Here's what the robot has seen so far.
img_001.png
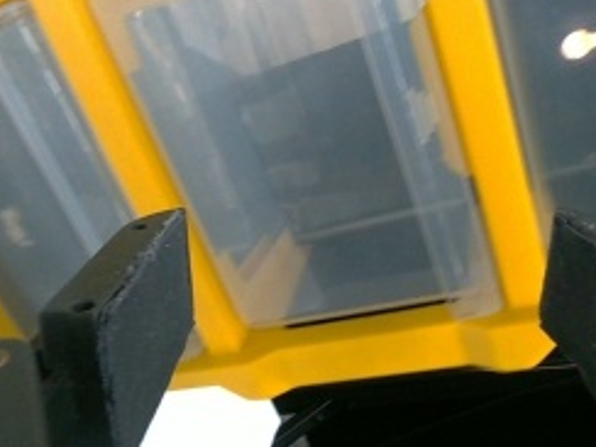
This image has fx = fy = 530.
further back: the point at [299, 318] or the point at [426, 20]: the point at [299, 318]
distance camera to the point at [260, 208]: 15.4cm
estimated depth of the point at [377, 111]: 13.3cm
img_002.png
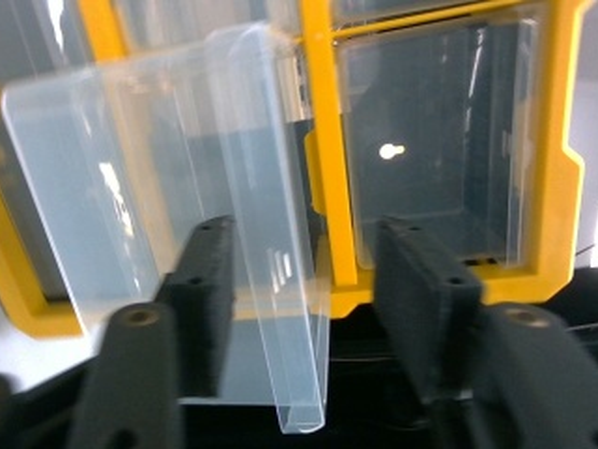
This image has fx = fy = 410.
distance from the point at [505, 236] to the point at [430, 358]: 15.1cm
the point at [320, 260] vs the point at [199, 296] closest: the point at [199, 296]
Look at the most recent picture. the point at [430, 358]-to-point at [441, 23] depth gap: 9.9cm
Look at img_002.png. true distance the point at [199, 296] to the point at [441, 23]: 16.4cm
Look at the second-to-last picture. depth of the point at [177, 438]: 31.3cm
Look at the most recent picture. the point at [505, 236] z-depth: 20.7cm
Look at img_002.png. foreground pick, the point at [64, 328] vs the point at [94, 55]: the point at [94, 55]
